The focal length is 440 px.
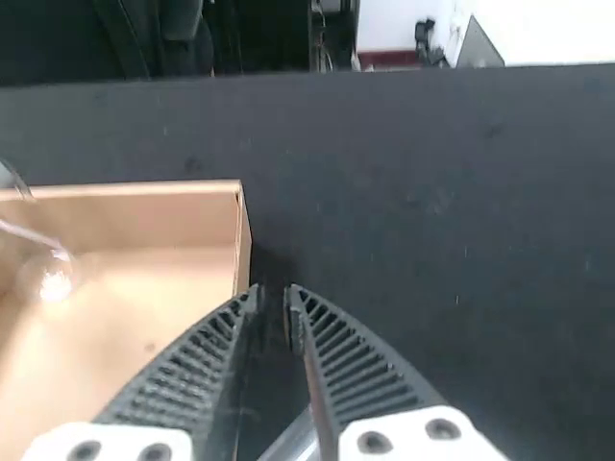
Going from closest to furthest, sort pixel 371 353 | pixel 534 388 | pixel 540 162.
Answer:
pixel 371 353 → pixel 534 388 → pixel 540 162

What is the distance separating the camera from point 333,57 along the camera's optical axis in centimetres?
156.7

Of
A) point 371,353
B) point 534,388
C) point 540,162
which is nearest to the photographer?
point 371,353

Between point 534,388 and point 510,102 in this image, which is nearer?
point 534,388

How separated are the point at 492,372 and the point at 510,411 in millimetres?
19

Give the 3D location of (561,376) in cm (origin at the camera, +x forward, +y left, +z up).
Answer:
(21.2, -12.7, -7.2)

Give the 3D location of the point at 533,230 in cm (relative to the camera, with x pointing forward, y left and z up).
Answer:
(26.3, -14.0, -0.2)

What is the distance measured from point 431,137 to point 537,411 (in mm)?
189

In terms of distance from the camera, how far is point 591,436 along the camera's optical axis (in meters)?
0.196

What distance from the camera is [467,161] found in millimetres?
300

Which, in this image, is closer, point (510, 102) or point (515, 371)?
point (515, 371)

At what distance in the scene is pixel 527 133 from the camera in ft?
1.028

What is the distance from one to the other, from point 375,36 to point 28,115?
1362 mm

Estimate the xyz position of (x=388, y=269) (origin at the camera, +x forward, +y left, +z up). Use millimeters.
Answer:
(254, -51, -25)

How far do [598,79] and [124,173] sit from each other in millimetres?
368

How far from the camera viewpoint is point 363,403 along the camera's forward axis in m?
0.088

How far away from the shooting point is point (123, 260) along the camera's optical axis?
0.884ft

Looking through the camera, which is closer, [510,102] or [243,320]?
[243,320]

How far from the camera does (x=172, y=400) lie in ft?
0.289

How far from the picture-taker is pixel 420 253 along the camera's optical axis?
0.259m

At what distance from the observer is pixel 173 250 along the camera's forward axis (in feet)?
0.891

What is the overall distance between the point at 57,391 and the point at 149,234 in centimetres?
9.4

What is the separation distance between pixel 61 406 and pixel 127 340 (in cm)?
4.3
